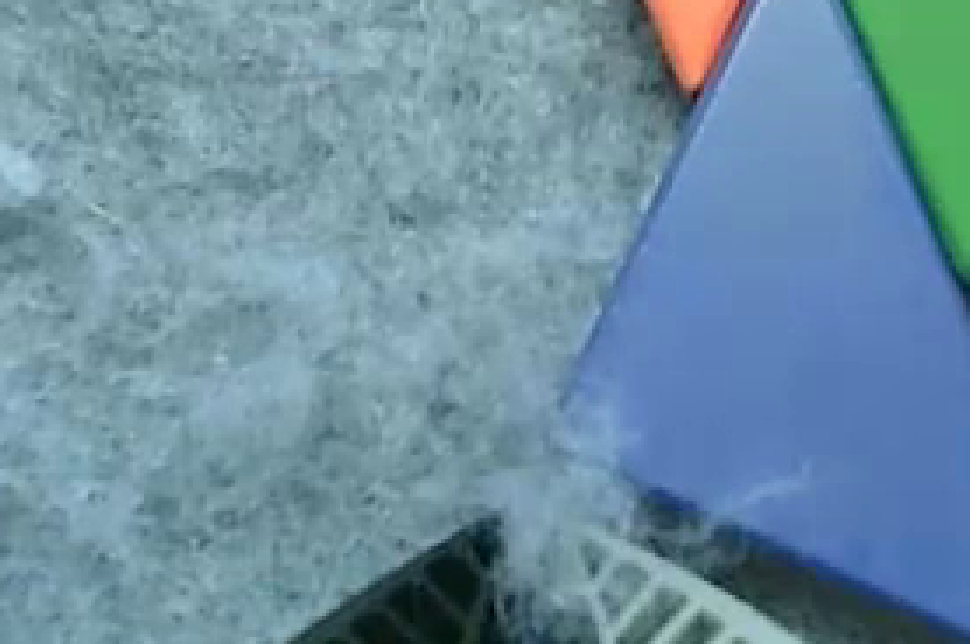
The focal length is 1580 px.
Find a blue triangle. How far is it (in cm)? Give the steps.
Pixel: (831, 386)
Edge pixels: (601, 452), (963, 301)
Size in the image = √((963 − 601)² + (452 − 301)²) = 392 px
Actual size ≈ 3.0 cm
Distance from the camera = focal length × actual size ÷ size in the image = 1580 × 3.0 ÷ 392 = 12.1 cm
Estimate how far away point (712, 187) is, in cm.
12.2
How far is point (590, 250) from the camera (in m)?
0.13
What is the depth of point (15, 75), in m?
0.14
